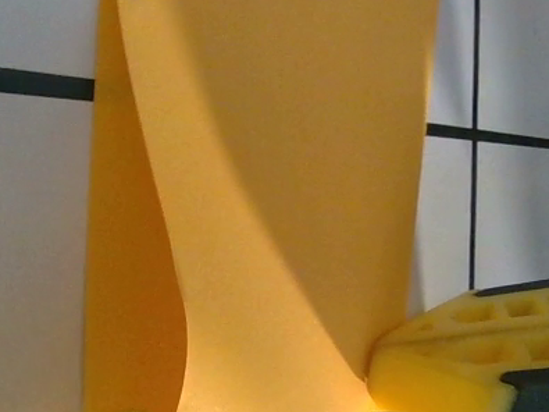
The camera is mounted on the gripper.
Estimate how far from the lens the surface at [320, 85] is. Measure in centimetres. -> 13.6
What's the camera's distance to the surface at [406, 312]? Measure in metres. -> 0.162
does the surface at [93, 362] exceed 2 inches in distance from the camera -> Yes
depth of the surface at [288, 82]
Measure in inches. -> 5.1
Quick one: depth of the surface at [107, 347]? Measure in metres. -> 0.098
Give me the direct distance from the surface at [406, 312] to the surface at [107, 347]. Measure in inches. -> 3.7
